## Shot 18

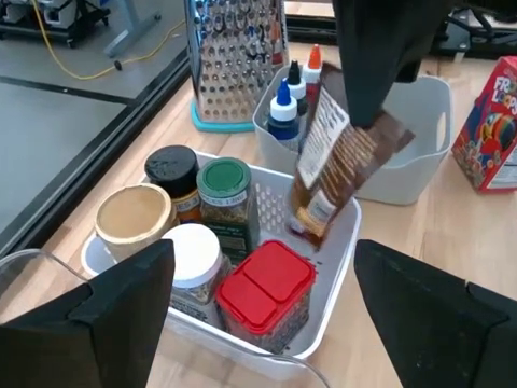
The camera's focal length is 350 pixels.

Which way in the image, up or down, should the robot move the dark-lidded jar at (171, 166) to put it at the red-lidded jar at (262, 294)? down
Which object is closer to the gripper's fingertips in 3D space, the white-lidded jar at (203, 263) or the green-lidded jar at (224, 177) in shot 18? white-lidded jar
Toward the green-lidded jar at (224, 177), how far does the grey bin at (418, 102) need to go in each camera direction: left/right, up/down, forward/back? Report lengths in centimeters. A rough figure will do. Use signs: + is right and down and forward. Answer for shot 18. (-23, 10, -14)
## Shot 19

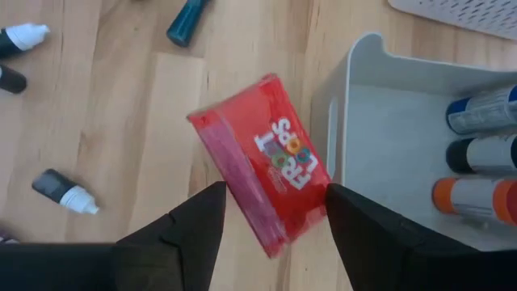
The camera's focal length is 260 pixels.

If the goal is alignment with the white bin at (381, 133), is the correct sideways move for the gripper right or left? right
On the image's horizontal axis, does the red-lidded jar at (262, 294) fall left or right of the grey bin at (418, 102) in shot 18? left
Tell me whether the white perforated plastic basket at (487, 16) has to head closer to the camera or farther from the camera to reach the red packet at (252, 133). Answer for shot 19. closer
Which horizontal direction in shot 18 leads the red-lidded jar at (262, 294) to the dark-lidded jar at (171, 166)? left
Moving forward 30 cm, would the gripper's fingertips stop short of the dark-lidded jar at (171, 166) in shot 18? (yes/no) no
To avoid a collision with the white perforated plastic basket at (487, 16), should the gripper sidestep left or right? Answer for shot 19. left
